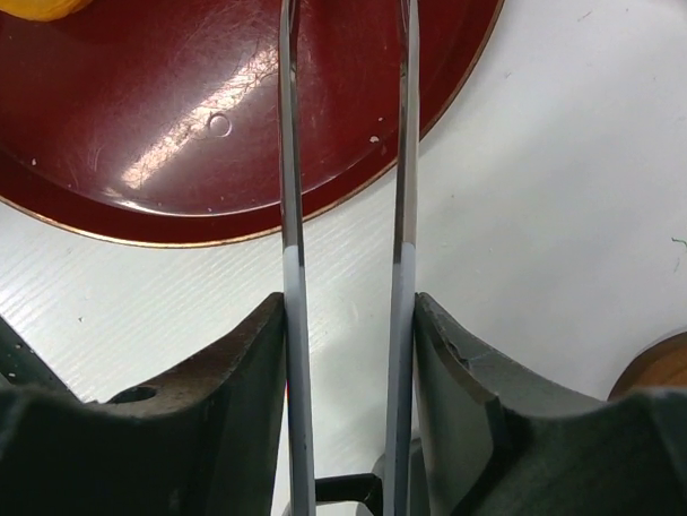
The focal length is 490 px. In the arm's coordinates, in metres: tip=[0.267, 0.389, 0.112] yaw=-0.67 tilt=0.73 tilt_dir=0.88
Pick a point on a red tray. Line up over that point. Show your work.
Red tray: pixel (98, 113)
Spot straight below the gripper: (349, 248)
Error right in the image: about -0.120 m
Error up in the image: about 0.067 m
Image right, in the arm's axes = (cos(yaw), sin(yaw)) = (cos(-0.67), sin(-0.67)) = (0.784, -0.621)
Image up, in the arm's axes = (-sin(yaw), cos(yaw)) = (0.621, 0.784)
Move = error right * image right + error up * image up = -0.120 * (0.784, -0.621) + 0.067 * (0.621, 0.784) = (-0.052, 0.127) m
Goal = tip + move = (0.267, 0.389) + (-0.052, 0.127) = (0.215, 0.516) m
Distance to move = sqrt((-0.052)^2 + 0.127^2) = 0.137 m
Lined up before moving (within 0.02 m)? 0.137 >= 0.02, so no
